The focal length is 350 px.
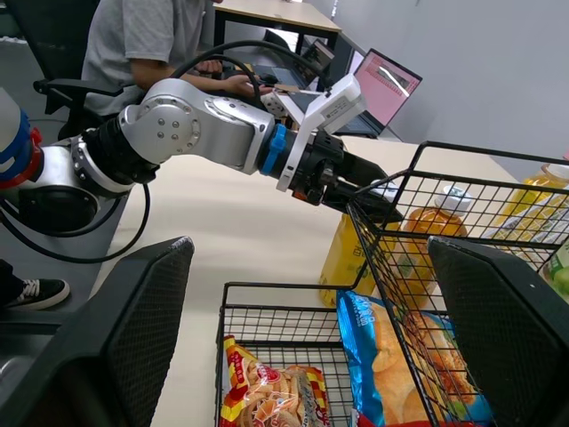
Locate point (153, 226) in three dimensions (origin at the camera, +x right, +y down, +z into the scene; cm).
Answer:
(-17.6, 1.3, 45.7)

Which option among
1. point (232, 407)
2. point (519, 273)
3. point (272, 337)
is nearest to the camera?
point (519, 273)

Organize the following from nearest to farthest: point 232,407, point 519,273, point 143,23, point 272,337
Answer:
point 519,273, point 232,407, point 272,337, point 143,23

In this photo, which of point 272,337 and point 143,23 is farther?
point 143,23

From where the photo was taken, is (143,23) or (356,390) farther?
(143,23)

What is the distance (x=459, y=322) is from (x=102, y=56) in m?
1.13

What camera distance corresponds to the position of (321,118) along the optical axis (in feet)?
1.02

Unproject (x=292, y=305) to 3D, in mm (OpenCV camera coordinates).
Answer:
(6, 103, 405)

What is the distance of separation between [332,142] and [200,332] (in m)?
0.23

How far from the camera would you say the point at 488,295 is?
73mm

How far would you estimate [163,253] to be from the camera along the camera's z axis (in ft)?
0.26

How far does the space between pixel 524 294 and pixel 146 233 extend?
0.44 m

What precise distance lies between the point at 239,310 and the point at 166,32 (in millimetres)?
846

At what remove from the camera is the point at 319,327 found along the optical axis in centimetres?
38.2

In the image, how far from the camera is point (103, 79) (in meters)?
0.97

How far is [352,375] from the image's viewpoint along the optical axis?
285mm

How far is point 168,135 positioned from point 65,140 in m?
0.12

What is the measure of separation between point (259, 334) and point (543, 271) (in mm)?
258

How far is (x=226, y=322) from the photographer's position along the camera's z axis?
37.4 cm

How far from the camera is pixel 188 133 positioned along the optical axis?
0.984 ft

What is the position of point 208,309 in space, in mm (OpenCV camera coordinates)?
(-86, 101, 381)

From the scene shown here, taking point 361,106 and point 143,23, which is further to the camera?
point 143,23

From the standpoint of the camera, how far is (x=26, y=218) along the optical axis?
0.32 metres
